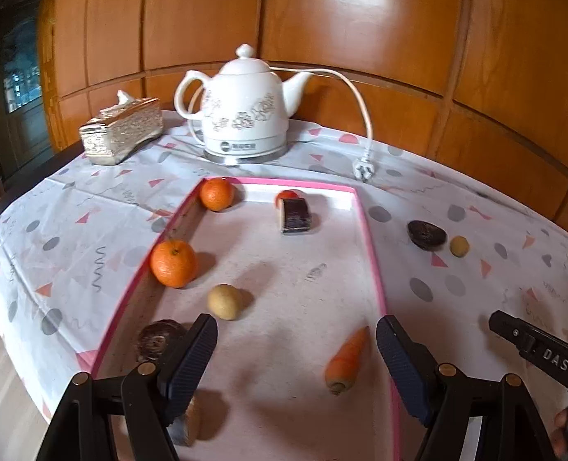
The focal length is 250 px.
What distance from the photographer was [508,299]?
20.8cm

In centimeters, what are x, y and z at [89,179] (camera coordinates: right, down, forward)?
(-36.9, -10.4, 37.0)

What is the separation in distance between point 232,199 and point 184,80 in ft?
0.842

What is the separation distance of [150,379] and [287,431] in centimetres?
10.2

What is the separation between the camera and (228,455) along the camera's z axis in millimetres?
102

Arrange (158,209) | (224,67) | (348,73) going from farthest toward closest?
1. (348,73)
2. (224,67)
3. (158,209)

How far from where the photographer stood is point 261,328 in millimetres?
176

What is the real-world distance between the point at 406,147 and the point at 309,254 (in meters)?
0.355

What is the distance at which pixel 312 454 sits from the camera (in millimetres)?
105

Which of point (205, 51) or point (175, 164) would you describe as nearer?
point (175, 164)

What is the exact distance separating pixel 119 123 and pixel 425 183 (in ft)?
1.913

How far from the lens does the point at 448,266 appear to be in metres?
0.243

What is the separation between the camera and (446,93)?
1.156 ft

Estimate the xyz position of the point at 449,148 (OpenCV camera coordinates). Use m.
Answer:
(0.322, -0.168, 0.403)

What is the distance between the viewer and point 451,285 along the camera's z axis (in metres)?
0.221

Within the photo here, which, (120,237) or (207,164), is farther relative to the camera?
(207,164)

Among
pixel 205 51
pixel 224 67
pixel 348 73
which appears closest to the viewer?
pixel 224 67

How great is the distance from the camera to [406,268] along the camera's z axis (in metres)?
0.233

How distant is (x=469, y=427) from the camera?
106mm

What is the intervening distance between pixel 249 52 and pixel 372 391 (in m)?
0.452

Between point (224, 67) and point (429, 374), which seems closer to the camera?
point (429, 374)

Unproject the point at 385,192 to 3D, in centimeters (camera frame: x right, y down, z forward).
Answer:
(13.4, -5.2, 31.7)

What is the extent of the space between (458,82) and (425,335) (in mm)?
444
